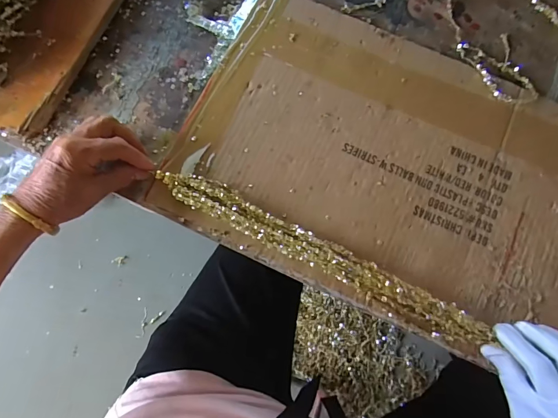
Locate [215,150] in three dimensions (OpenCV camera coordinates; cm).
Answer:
(-6.8, -6.1, 38.0)

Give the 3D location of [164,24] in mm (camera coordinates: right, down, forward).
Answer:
(-132, -214, 414)

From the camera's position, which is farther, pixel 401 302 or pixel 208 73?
pixel 208 73

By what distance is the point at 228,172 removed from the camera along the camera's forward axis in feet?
1.235

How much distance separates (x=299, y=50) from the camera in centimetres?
40.6

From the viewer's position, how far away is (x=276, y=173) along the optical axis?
1.239 feet

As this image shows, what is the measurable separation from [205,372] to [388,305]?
21.3 centimetres

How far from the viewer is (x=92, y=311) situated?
2.948 feet

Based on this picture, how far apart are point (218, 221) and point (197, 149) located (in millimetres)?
82

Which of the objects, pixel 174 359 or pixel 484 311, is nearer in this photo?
pixel 484 311

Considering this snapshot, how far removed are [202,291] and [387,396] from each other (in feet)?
2.127

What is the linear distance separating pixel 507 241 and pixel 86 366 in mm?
927

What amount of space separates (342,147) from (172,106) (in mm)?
190

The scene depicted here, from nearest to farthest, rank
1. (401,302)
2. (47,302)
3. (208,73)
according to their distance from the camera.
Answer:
(401,302), (208,73), (47,302)

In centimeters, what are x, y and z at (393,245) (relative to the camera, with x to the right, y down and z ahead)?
(11.4, 3.7, 36.8)

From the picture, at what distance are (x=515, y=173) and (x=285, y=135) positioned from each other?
0.240m

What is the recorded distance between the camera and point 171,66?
40.4cm

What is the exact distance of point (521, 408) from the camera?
31.6cm

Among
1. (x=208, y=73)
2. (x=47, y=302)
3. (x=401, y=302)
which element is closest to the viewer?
(x=401, y=302)

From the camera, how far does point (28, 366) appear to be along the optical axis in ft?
2.808

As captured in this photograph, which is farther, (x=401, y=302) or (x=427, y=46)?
(x=427, y=46)

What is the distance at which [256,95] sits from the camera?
15.52 inches

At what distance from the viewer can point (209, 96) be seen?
1.279 ft
